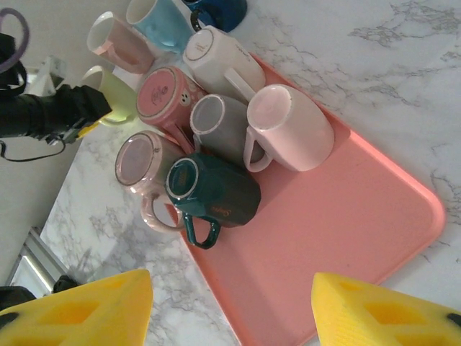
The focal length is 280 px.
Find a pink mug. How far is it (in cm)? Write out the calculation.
Pixel: (168, 95)
Edge pixels: (160, 128), (194, 81)
Span in the image = √((194 − 160)² + (128 − 81)²) = 58 px
True span ≈ 7.7 cm
Depth = focal length × true span ÷ span in the image = 280 × 7.7 ÷ 58 = 37.2 cm
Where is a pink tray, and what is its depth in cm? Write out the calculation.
Pixel: (354, 216)
Edge pixels: (227, 316), (388, 159)
Span in the image = √((388 − 227)² + (316 − 159)²) = 225 px
True span ≈ 26.8 cm
Depth = focal length × true span ÷ span in the image = 280 × 26.8 ÷ 225 = 33.4 cm
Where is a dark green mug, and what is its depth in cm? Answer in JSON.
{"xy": [212, 190], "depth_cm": 31.1}
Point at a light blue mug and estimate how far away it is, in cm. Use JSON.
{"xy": [157, 18], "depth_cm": 48.4}
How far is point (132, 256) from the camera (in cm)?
48.7
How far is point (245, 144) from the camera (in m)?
0.350
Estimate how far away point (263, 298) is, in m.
0.344
